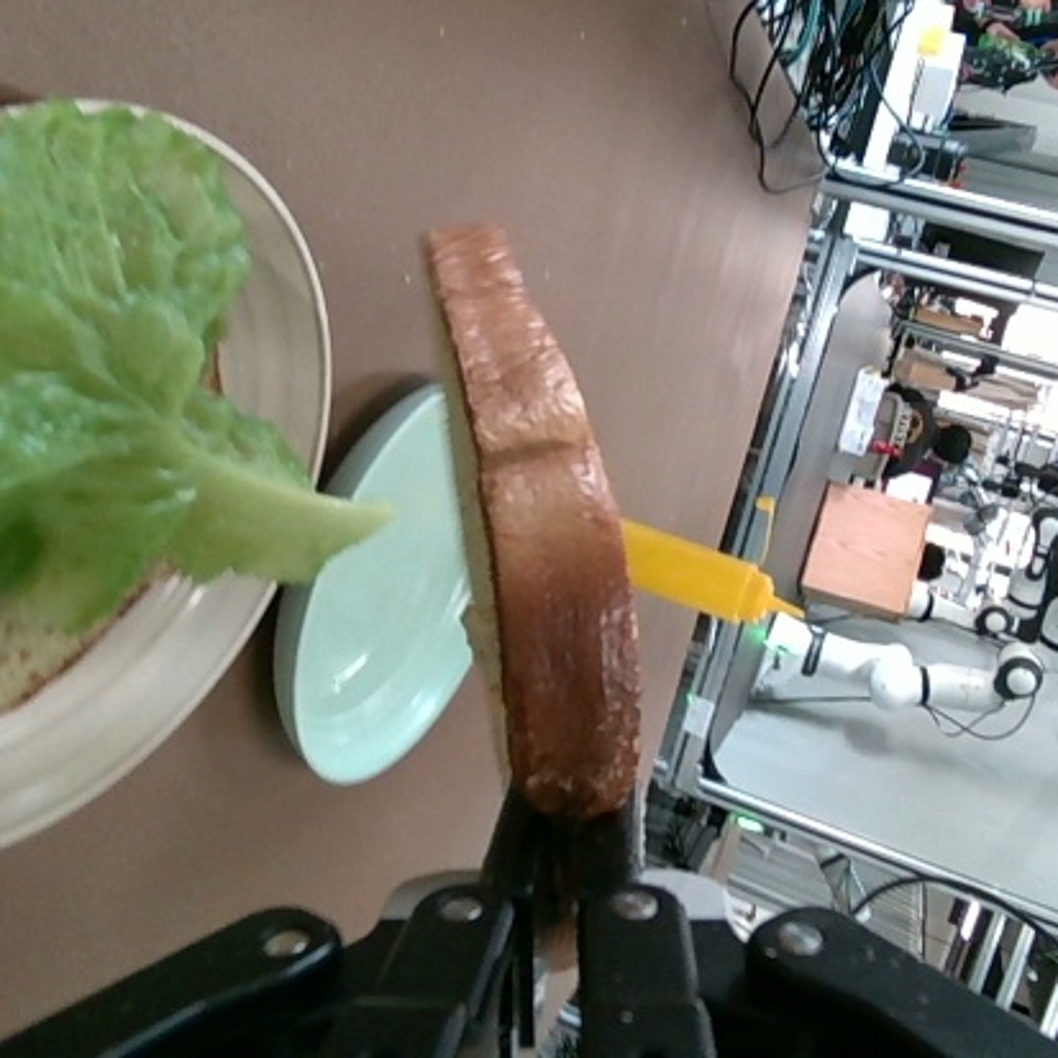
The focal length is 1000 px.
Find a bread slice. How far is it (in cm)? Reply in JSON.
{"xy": [554, 610], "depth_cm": 13.3}
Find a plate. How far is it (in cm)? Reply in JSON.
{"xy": [57, 749], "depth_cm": 29.7}
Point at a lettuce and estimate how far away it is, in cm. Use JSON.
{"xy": [29, 329], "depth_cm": 21.5}
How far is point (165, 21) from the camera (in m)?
0.272
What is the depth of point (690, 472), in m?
1.131
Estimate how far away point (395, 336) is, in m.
0.437
